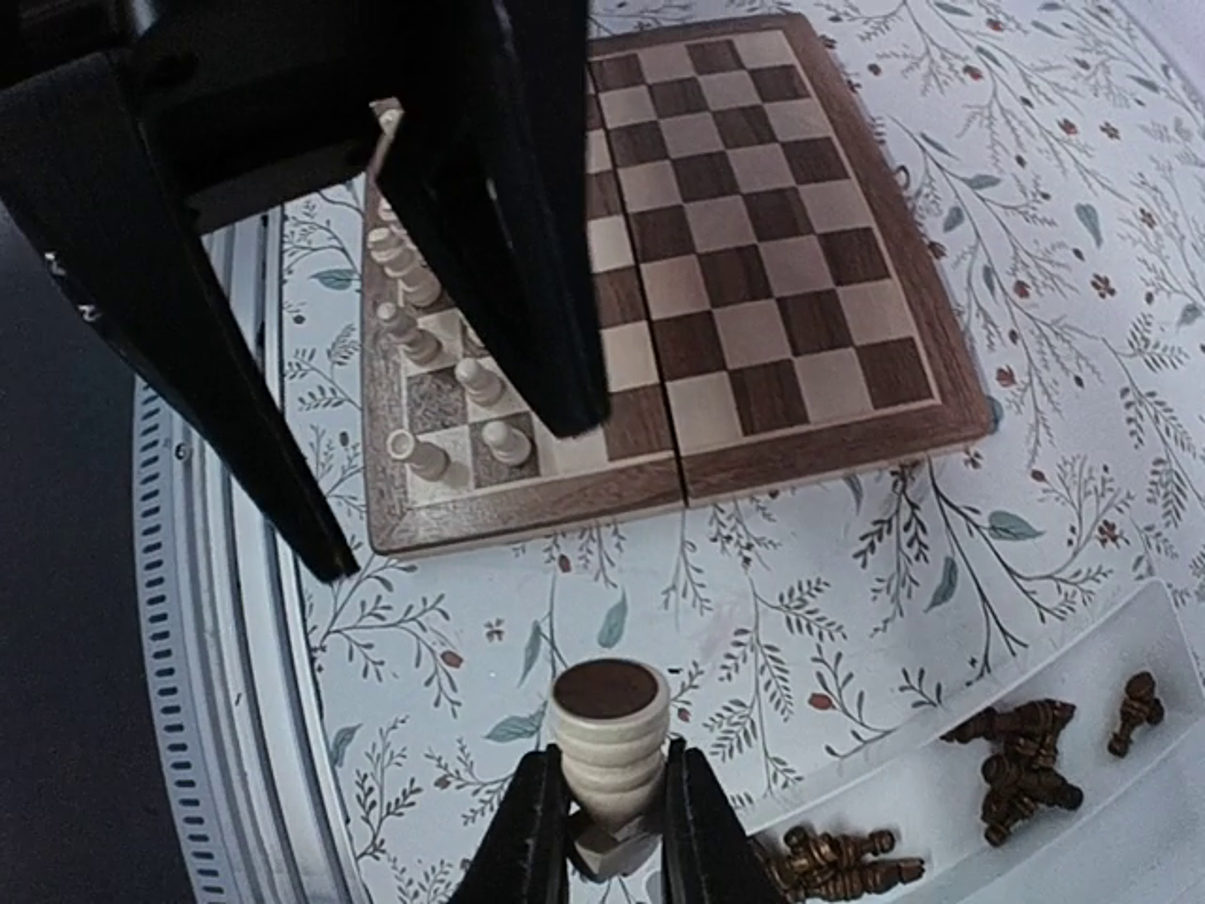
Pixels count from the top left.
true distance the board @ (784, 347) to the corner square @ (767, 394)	2.4 cm.
